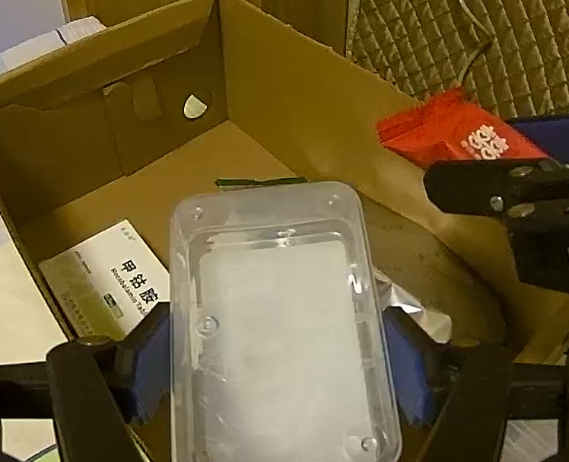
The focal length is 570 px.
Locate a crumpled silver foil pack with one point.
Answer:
(408, 303)

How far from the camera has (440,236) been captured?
336 mm

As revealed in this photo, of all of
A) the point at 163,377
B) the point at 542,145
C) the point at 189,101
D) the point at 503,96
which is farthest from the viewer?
the point at 503,96

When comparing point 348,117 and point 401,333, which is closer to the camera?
point 401,333

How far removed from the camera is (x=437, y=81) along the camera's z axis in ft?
2.55

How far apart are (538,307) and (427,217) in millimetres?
91

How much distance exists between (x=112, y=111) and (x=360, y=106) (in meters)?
0.18

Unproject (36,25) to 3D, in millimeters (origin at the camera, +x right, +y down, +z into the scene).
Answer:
(-380, -306, 764)

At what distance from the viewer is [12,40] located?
0.97 m

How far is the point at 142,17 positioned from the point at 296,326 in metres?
0.30

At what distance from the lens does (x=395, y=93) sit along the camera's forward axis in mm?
303

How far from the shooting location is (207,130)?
478mm

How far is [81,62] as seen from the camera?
0.35m

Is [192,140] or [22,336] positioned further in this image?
[192,140]

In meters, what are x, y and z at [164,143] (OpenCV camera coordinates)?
(-0.098, -0.070, 0.451)

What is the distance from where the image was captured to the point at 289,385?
0.420 ft

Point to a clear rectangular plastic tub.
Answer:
(282, 326)

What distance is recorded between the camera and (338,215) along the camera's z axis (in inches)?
6.06

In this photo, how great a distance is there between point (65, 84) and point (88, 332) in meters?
0.17
